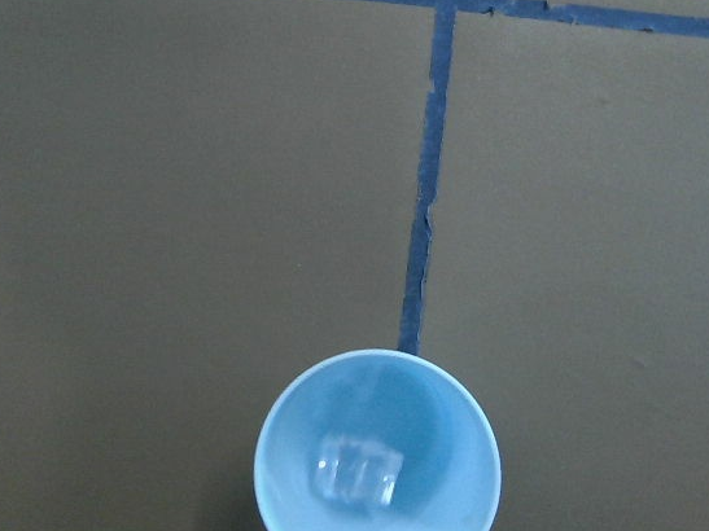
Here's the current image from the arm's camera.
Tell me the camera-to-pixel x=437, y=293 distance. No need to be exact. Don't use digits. two hundred seventy-six millimetres
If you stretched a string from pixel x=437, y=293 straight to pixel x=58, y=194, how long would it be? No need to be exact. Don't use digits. one hundred eighty-two millimetres
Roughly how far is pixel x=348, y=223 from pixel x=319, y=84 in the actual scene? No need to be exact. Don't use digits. sixty-eight millimetres
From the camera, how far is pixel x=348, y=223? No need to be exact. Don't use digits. two hundred seventy-nine millimetres
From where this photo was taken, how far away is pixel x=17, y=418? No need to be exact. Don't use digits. two hundred seventy millimetres
